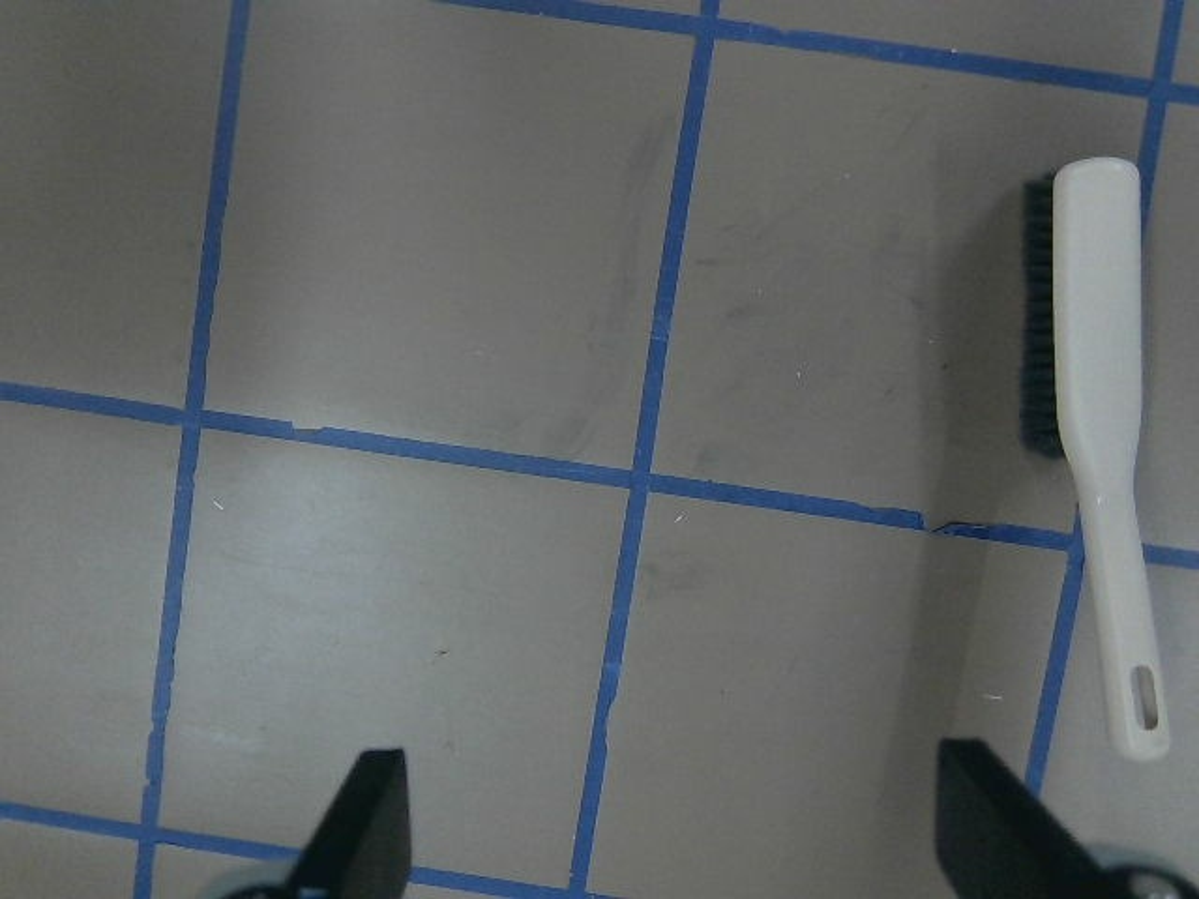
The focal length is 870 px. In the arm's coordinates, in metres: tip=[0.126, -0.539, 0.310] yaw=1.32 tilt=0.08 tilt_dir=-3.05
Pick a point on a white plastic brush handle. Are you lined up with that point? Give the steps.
White plastic brush handle: pixel (1096, 191)
Spot straight below the gripper: (645, 548)
Error right in the picture: about 0.213 m
Error up in the picture: about 0.171 m
Picture right, in the arm's axes = (cos(yaw), sin(yaw)) = (cos(1.32), sin(1.32)) = (0.248, 0.969)
Picture up, in the arm's axes = (-sin(yaw), cos(yaw)) = (-0.969, 0.248)
Move = error right * picture right + error up * picture up = 0.213 * (0.248, 0.969) + 0.171 * (-0.969, 0.248) = (-0.113, 0.249) m
Target = tip + move = (0.126, -0.539) + (-0.113, 0.249) = (0.013, -0.290) m
Distance to move = sqrt((-0.113)^2 + 0.249^2) = 0.273 m
Lined up (within 0.02 m)? 0.273 >= 0.02, so no
